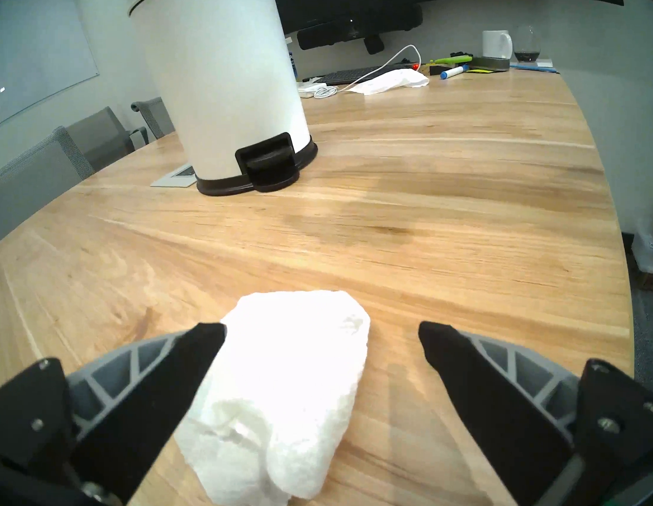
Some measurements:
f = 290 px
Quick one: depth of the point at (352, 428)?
It's roughly 11.9 centimetres from the lens.
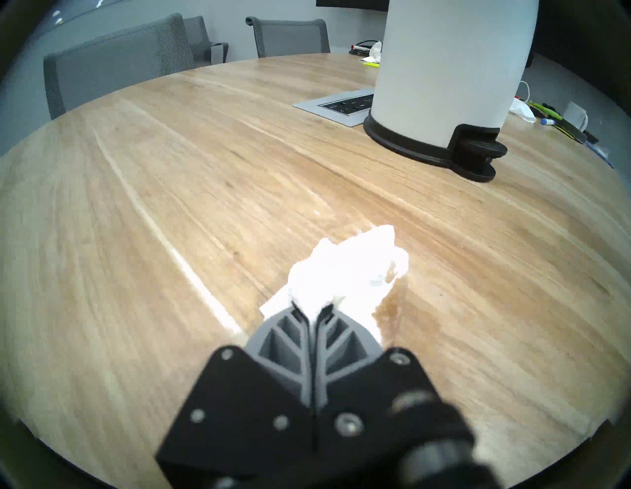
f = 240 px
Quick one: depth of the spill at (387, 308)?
It's roughly 12.9 centimetres from the lens.
